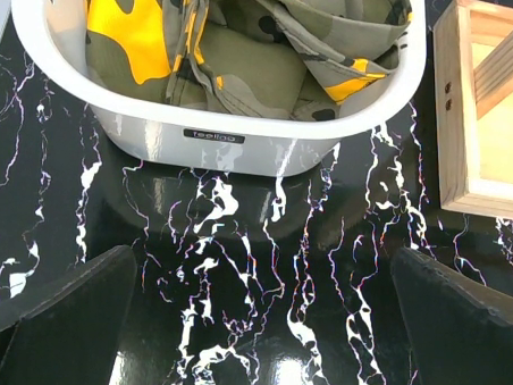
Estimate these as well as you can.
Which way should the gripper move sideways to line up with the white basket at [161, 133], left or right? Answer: left
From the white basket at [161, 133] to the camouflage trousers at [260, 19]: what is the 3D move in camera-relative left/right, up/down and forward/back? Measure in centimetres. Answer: 7.3 to the right, 8.6 up, 0.3 forward
